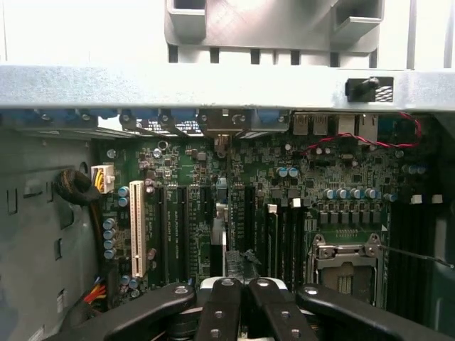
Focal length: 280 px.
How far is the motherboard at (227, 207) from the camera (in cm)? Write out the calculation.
Physical size ≈ 27.3 cm
Endpoints: (102, 206), (389, 210)
Apparent size = √((389 − 102)² + (210 − 206)²) = 287 px
Depth = focal length × physical size ÷ apparent size = 280 × 27.3 ÷ 287 = 26.6 cm
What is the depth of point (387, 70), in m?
0.110
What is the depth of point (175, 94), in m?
0.106
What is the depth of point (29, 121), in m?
0.143
